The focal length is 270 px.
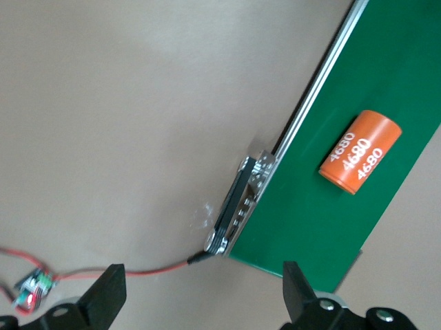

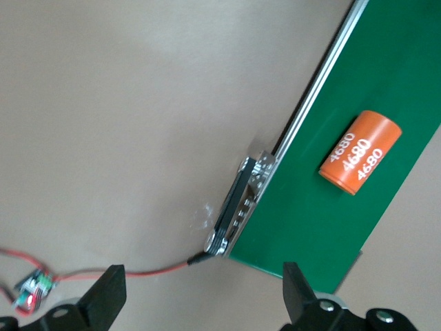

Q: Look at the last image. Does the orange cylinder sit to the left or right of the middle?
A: Right.
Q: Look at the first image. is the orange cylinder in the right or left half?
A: Right.
